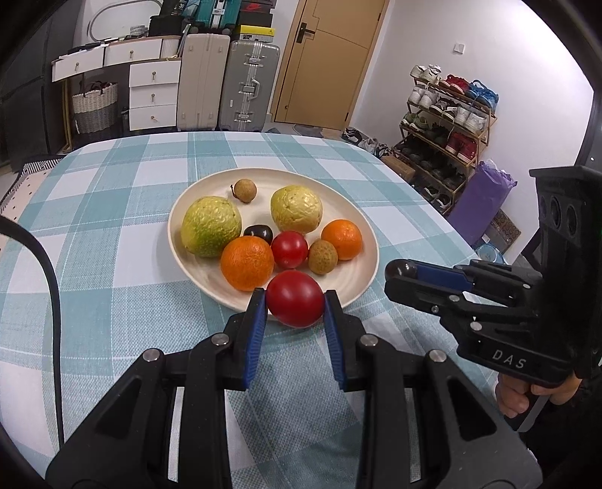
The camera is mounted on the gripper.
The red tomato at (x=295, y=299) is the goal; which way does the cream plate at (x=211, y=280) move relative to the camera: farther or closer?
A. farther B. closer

B.

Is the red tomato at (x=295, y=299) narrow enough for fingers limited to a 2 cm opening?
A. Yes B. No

B.

